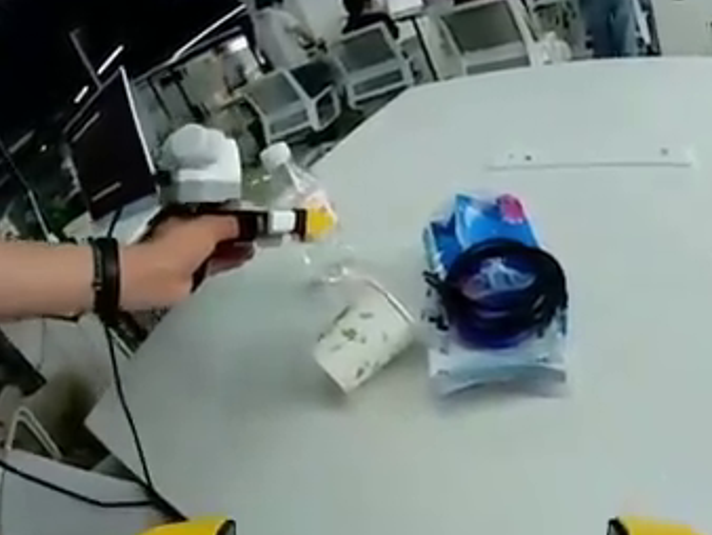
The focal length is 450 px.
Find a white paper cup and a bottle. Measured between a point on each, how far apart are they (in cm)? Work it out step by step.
White paper cup: pixel (376, 327), depth ≈ 35.9 cm
Bottle: pixel (295, 190), depth ≈ 46.7 cm
Difference in the image plane ≈ 18.1 cm
Depth difference = 46.7 - 35.9 = 10.8 cm
Straight-line distance = √(difference in the image plane² + depth difference²) = √(18.1² + 10.8²) = 21.1 cm
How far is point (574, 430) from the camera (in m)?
0.283
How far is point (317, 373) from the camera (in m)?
0.422
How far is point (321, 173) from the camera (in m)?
0.858
